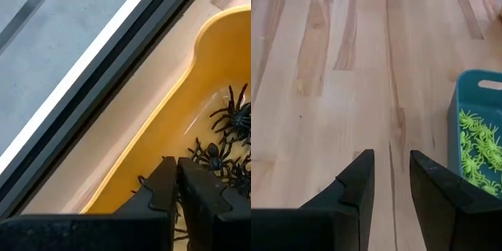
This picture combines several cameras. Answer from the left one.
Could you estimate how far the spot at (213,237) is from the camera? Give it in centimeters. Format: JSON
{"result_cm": 5.8}

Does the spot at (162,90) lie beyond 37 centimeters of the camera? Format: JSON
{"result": false}

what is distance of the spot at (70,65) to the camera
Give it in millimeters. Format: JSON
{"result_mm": 1146}

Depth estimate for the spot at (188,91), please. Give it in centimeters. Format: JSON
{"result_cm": 11.5}

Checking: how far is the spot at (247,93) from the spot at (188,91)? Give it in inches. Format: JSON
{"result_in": 1.6}

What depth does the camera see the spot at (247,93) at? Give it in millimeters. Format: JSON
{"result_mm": 124}

